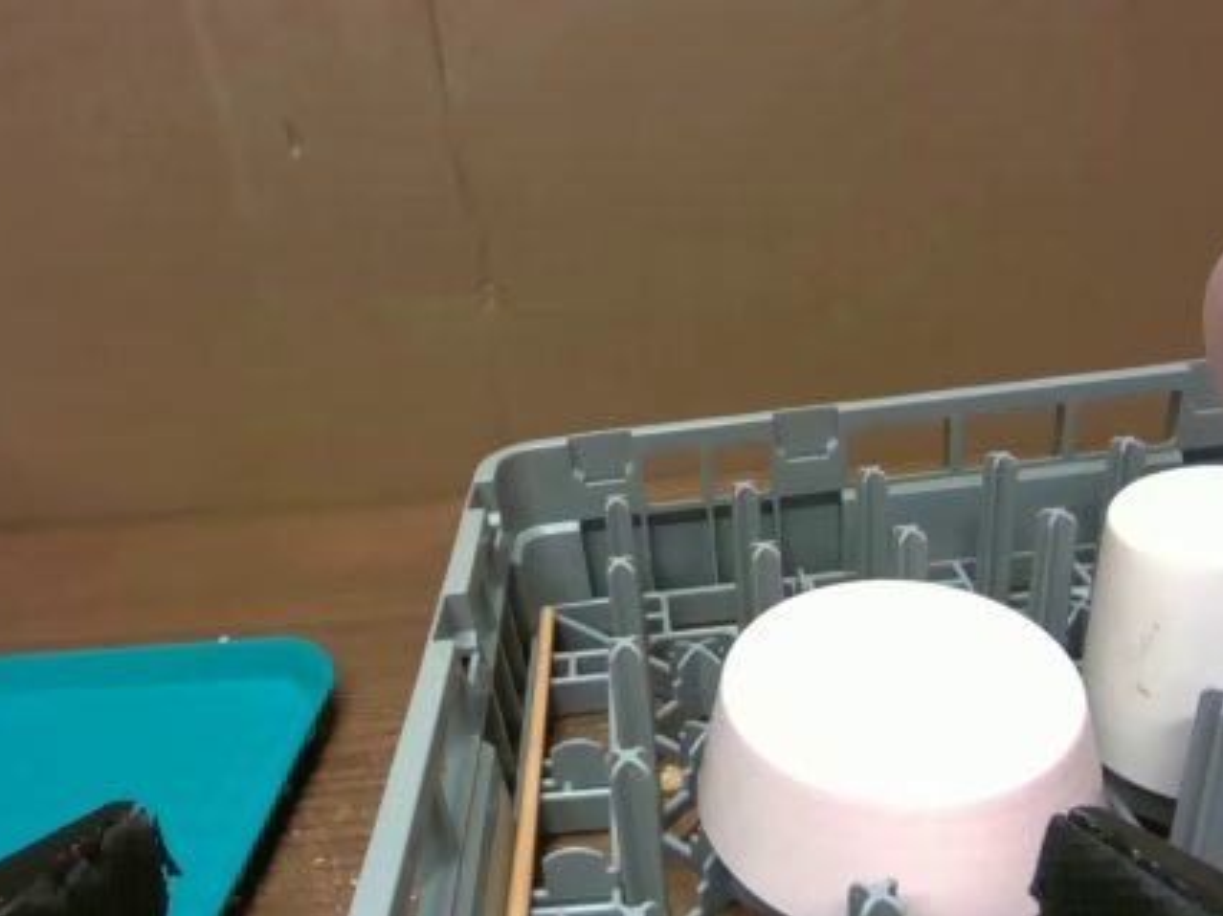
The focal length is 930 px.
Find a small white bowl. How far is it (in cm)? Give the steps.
Location: (900, 748)
Edges: (713, 726), (1096, 803)
Size in the image = √((1096 − 713)² + (803 − 726)²) = 391 px
Actual size ≈ 10.0 cm
Distance from the camera = focal length × actual size ÷ size in the image = 930 × 10.0 ÷ 391 = 23.8 cm
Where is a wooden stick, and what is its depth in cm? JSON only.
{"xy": [546, 615], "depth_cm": 45.1}
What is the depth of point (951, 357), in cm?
58.4
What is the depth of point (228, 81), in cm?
55.4
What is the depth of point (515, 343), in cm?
60.8
